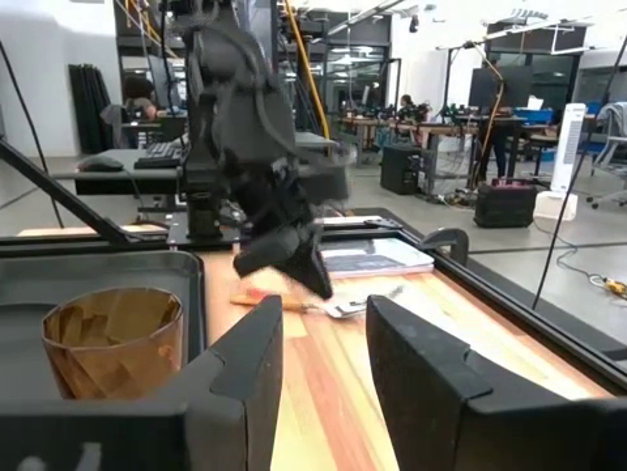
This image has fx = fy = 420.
Guess how far the point at (399, 158) is from the lens.
=> roughly 4.771 m
Let me know whether the point at (25, 351) is farther from the camera than 0.7 m. Reply YES or NO.
=> NO
What's the z-distance of the point at (338, 332) from the camera?
=> roughly 0.475 m
What's the distance from my viewpoint to the point at (572, 241)?
=> roughly 3.627 m
Find the distance between the point at (401, 281) and the camera.
=> roughly 0.629 m
Along the viewing direction, how far away is the point at (323, 165)?
=> roughly 0.396 m
How far is the point at (323, 165) to the point at (572, 241)?
=> roughly 3.882 m
